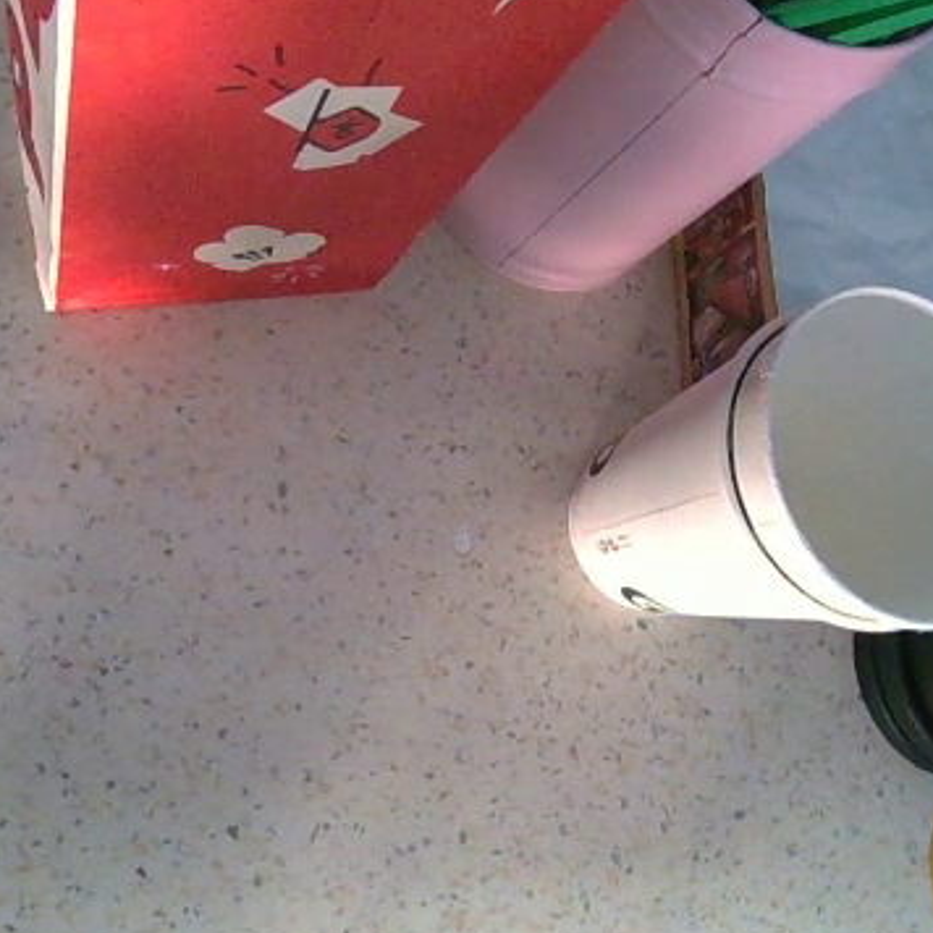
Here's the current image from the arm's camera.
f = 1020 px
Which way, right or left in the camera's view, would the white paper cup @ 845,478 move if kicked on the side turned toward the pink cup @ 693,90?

right

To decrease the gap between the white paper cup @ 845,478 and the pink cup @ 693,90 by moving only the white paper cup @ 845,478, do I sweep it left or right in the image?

left

